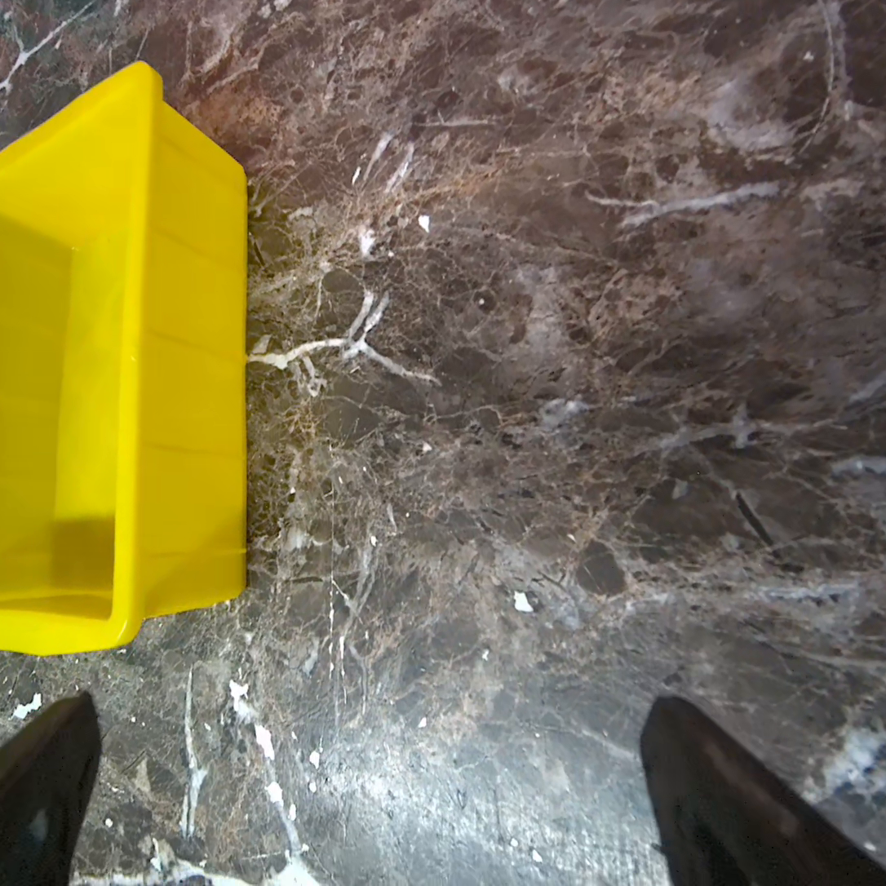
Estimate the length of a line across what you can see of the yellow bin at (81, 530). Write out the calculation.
Real span ≈ 23.7 cm
Edge pixels: (76, 651), (79, 98)
Apparent span = √((79 - 76)² + (651 - 98)²) = 553 px
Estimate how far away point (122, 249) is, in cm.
35.0
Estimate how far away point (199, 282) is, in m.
0.260
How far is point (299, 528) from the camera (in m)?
0.261
